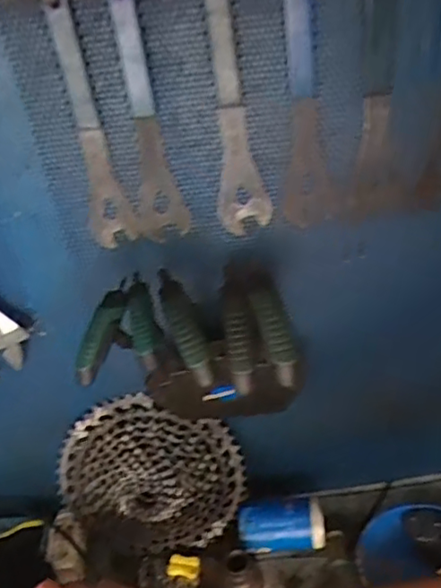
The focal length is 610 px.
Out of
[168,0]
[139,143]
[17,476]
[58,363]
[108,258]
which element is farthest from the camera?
[17,476]

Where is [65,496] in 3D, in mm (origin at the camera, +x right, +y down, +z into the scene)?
(-166, 217, 649)

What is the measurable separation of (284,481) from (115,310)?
1.141 feet

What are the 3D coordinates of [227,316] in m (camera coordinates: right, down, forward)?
(0.005, 0.018, 0.474)

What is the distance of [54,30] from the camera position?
1.439ft

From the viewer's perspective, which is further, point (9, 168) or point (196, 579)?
point (196, 579)

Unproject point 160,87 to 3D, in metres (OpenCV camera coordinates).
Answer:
(-0.043, -0.149, 0.459)

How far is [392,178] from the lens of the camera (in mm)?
489

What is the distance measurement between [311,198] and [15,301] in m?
0.278

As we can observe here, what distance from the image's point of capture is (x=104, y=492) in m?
0.632

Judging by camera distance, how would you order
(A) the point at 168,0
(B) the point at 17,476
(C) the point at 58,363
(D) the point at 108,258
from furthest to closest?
(B) the point at 17,476 > (C) the point at 58,363 > (D) the point at 108,258 > (A) the point at 168,0

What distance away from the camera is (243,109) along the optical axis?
0.464m

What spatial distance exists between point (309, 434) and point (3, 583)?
1.164 feet

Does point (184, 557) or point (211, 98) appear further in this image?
point (184, 557)

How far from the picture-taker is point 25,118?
474mm

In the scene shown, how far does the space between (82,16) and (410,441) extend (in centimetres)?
53.4

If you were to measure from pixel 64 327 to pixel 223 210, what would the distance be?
0.627 feet

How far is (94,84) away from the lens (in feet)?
1.507

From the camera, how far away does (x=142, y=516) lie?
614 mm

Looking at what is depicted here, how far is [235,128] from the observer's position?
0.473 meters

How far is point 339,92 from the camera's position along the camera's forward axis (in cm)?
45.2

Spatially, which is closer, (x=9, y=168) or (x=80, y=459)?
(x=9, y=168)

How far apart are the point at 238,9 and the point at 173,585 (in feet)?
1.792
